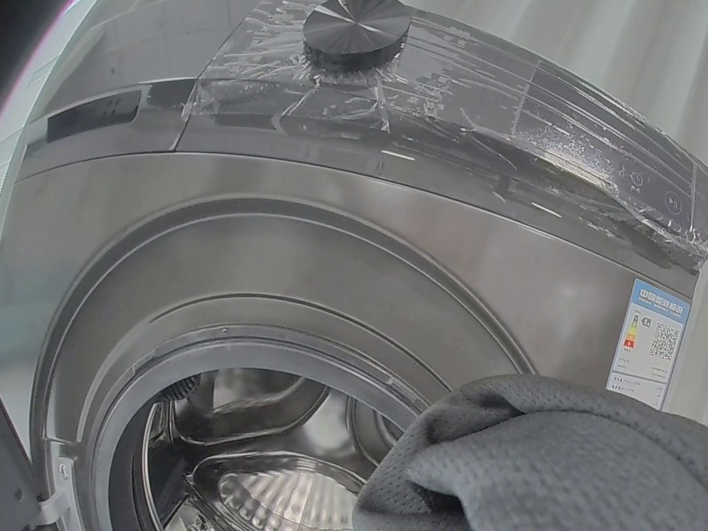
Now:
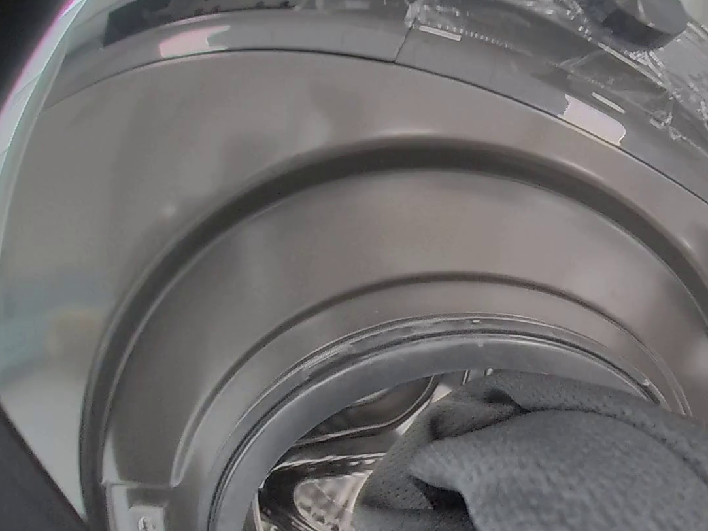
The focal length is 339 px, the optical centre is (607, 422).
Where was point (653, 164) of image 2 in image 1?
[369, 170]
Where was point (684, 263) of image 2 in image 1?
[418, 259]
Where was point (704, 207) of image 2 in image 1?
[438, 200]
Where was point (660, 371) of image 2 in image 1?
[411, 371]
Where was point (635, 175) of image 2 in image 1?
[350, 184]
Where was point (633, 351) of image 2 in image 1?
[370, 349]
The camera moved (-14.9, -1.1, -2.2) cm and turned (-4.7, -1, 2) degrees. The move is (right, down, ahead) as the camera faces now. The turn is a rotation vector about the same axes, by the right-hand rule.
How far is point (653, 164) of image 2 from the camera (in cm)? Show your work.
In image 1: (369, 170)
Lens distortion: too large to triangulate
Estimated depth ≈ 14.1 cm
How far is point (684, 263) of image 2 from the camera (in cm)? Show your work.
In image 1: (418, 259)
Lens distortion: too large to triangulate
Estimated depth ≈ 17.9 cm
